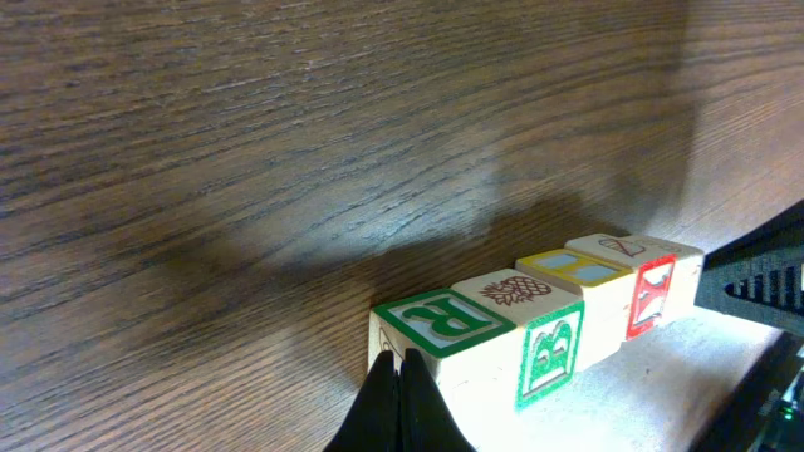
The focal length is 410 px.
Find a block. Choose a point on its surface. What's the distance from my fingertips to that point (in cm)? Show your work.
Where the fingertips would meet: at (399, 371), depth ≈ 9.5 cm
Block: at (596, 280), depth ≈ 13.0 cm
Ahead = object depth - fingertip depth = 13.0 - 9.5 = 3.5 cm
Right of the fingertips ≈ 6.3 cm
Down from the fingertips ≈ -1.7 cm
Total distance = sqrt(ahead^2 + right^2 + down^2) = sqrt(3.5^2 + 6.3^2 + (-1.7)^2) = 7.4 cm
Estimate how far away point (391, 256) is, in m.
0.12
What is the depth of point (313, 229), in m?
0.10
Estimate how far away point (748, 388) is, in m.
0.41
